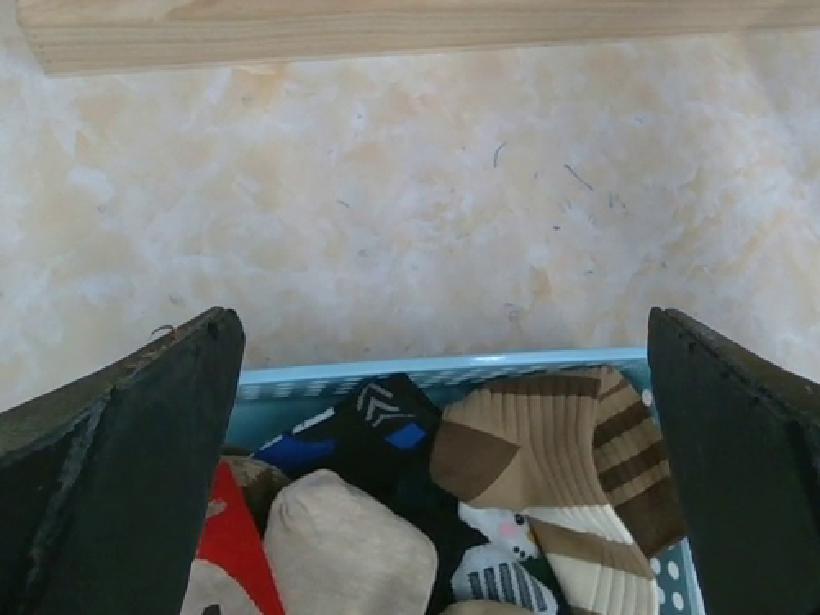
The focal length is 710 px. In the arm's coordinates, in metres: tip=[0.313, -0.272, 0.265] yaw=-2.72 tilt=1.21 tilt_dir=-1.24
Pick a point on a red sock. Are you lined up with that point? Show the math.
Red sock: pixel (229, 596)
Going straight down, the gripper lands at: (347, 405)
Offset right in the picture ≈ -0.042 m
Offset up in the picture ≈ -0.070 m
Picture right, in the arm's axes = (cos(yaw), sin(yaw)) = (cos(-2.72), sin(-2.72)) = (-0.912, -0.409)
Picture up, in the arm's axes = (-sin(yaw), cos(yaw)) = (0.409, -0.912)
Move = offset right · picture right + offset up · picture up = -0.042 · (-0.912, -0.409) + (-0.070) · (0.409, -0.912) = (0.010, 0.081) m
Target = tip + move = (0.313, -0.272) + (0.010, 0.081) = (0.323, -0.191) m
Distance to move = √(0.010² + 0.081²) = 0.082 m
Lined up (within 0.02 m)? 0.082 ≥ 0.02, so no
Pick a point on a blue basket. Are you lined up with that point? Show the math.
Blue basket: pixel (283, 395)
Going straight down, the gripper lands at: (347, 405)
Offset right in the picture ≈ -0.027 m
Offset up in the picture ≈ 0.006 m
Picture right, in the arm's axes = (cos(yaw), sin(yaw)) = (cos(-2.72), sin(-2.72)) = (-0.912, -0.409)
Picture up, in the arm's axes = (-sin(yaw), cos(yaw)) = (0.409, -0.912)
Move = offset right · picture right + offset up · picture up = -0.027 · (-0.912, -0.409) + 0.006 · (0.409, -0.912) = (0.027, 0.006) m
Target = tip + move = (0.313, -0.272) + (0.027, 0.006) = (0.340, -0.266) m
Distance to move = √(0.027² + 0.006²) = 0.028 m
Lined up (within 0.02 m)? 0.028 ≥ 0.02, so no
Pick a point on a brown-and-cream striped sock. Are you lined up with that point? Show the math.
Brown-and-cream striped sock: pixel (549, 452)
Going straight down, the gripper lands at: (347, 405)
Offset right in the picture ≈ 0.098 m
Offset up in the picture ≈ -0.018 m
Picture right, in the arm's axes = (cos(yaw), sin(yaw)) = (cos(-2.72), sin(-2.72)) = (-0.912, -0.409)
Picture up, in the arm's axes = (-sin(yaw), cos(yaw)) = (0.409, -0.912)
Move = offset right · picture right + offset up · picture up = 0.098 · (-0.912, -0.409) + (-0.018) · (0.409, -0.912) = (-0.097, -0.024) m
Target = tip + move = (0.313, -0.272) + (-0.097, -0.024) = (0.216, -0.296) m
Distance to move = √((-0.097)² + (-0.024)²) = 0.100 m
Lined up (within 0.02 m)? 0.100 ≥ 0.02, so no
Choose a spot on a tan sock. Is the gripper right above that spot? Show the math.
Tan sock: pixel (351, 555)
Going straight down, the gripper lands at: (347, 405)
Offset right in the picture ≈ 0.003 m
Offset up in the picture ≈ -0.061 m
Picture right, in the arm's axes = (cos(yaw), sin(yaw)) = (cos(-2.72), sin(-2.72)) = (-0.912, -0.409)
Picture up, in the arm's axes = (-sin(yaw), cos(yaw)) = (0.409, -0.912)
Move = offset right · picture right + offset up · picture up = 0.003 · (-0.912, -0.409) + (-0.061) · (0.409, -0.912) = (-0.028, 0.054) m
Target = tip + move = (0.313, -0.272) + (-0.028, 0.054) = (0.285, -0.218) m
Distance to move = √((-0.028)² + 0.054²) = 0.061 m
Lined up (within 0.02 m)? 0.061 ≥ 0.02, so no
